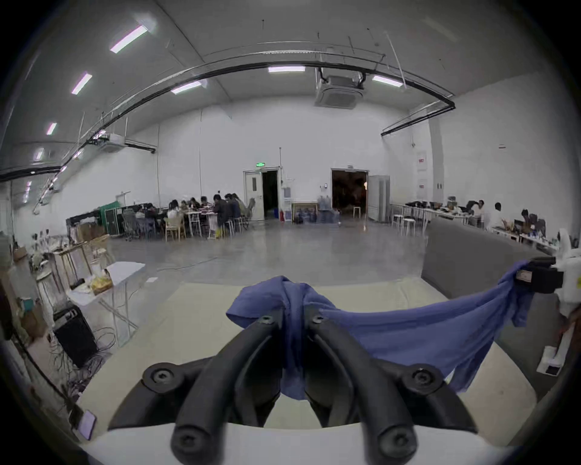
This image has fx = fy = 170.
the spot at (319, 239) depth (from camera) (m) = 4.26
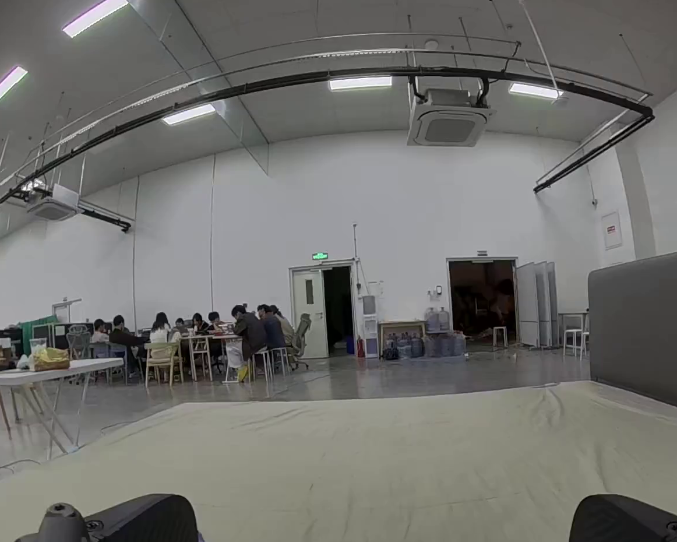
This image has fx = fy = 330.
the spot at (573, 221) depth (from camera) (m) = 6.92
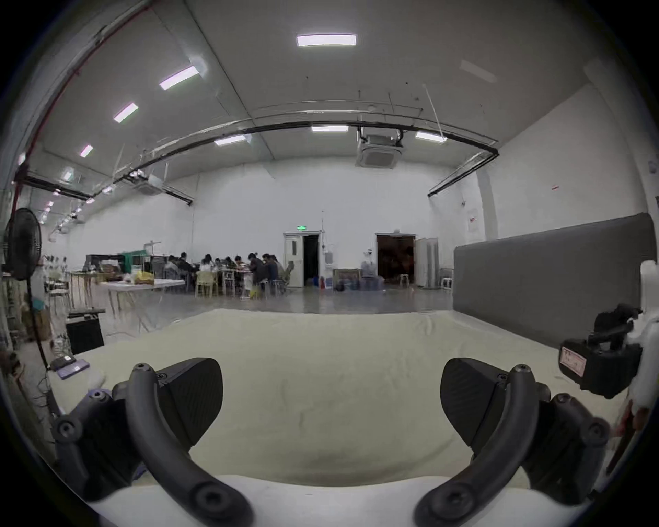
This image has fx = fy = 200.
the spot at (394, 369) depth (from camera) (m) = 0.60
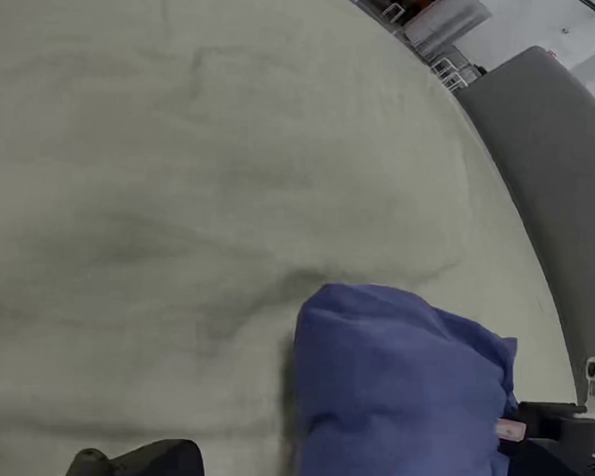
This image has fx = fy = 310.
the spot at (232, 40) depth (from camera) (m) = 0.29
